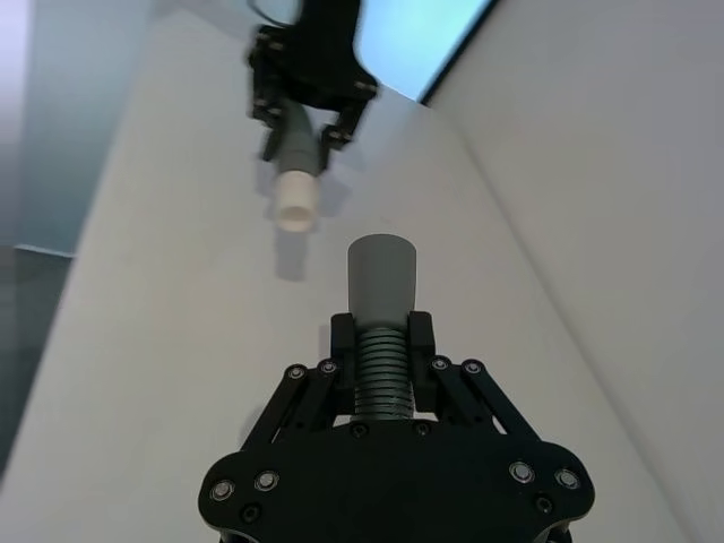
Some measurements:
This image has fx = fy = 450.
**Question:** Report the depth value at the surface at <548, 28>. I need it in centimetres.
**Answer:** 69.4

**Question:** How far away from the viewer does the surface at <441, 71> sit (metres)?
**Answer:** 0.930

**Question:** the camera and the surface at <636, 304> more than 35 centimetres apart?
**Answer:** yes

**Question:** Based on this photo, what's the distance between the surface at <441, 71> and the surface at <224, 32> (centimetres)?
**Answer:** 51.6

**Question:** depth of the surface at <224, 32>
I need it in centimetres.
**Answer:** 56.0

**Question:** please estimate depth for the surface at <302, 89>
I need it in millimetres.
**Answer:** 290

